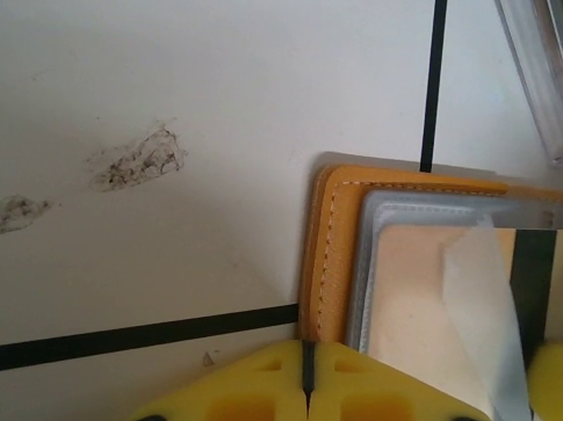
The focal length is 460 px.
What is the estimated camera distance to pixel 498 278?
0.106 m

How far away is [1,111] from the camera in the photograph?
6.5 cm

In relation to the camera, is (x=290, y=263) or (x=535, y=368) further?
(x=535, y=368)

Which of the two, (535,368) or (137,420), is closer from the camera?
(137,420)

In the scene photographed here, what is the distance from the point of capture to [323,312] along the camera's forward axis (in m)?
0.094

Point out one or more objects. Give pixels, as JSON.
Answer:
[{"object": "clear tray", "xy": [536, 67]}]

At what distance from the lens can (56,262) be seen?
0.072 meters

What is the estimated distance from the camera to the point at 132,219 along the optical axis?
0.076 meters

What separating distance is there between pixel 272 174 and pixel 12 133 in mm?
42

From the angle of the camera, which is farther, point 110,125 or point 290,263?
point 290,263

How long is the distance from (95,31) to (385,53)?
0.189 feet

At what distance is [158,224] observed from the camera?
0.078 metres

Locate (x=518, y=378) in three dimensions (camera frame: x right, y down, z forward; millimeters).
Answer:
(60, 42, 113)

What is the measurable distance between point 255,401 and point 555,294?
0.087m

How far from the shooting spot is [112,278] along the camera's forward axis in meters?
0.076

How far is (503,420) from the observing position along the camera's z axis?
0.115m

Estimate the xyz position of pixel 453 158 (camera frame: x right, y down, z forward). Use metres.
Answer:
(0.042, -0.013, 0.111)
